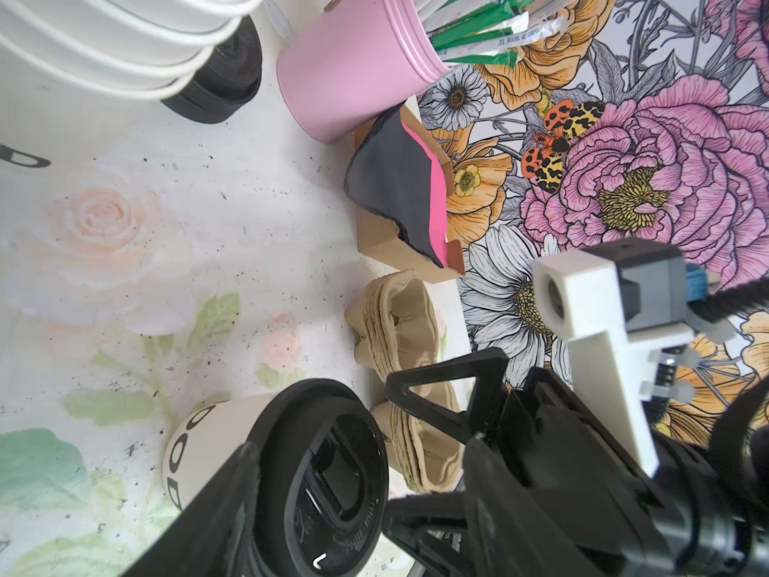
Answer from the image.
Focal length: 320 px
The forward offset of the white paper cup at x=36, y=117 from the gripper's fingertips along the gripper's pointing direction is 3.5 inches.
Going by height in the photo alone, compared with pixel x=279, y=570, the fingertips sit higher.
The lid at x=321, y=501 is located 2.2 inches from the end effector's fingertips.
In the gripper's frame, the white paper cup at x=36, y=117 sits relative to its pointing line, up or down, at 3.3 inches up.
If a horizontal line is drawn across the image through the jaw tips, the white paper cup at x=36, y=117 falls above it.
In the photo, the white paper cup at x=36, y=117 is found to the left of the gripper.
